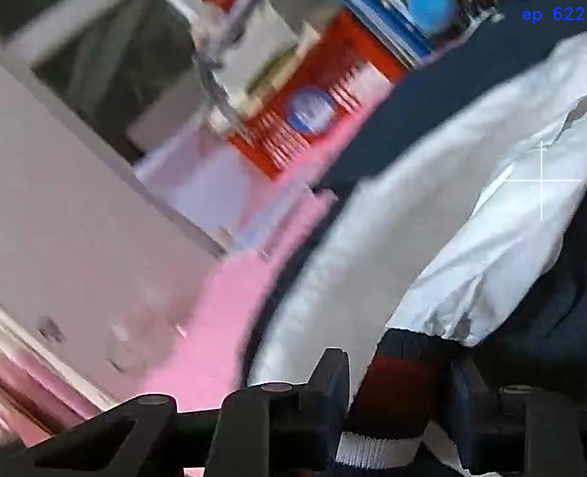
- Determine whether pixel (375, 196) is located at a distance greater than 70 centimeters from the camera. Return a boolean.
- False
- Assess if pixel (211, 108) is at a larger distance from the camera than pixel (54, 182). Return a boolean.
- True
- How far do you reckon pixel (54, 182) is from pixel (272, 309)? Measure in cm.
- Around 54.4 centimeters.
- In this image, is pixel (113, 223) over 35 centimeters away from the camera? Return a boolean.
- True
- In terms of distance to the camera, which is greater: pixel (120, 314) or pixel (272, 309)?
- Pixel (120, 314).
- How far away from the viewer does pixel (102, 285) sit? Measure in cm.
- Around 83.8 centimeters.
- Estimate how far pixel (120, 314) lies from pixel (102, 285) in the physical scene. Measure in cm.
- Around 5.2 centimeters.
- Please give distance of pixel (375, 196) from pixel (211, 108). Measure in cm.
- Around 62.9 centimeters.
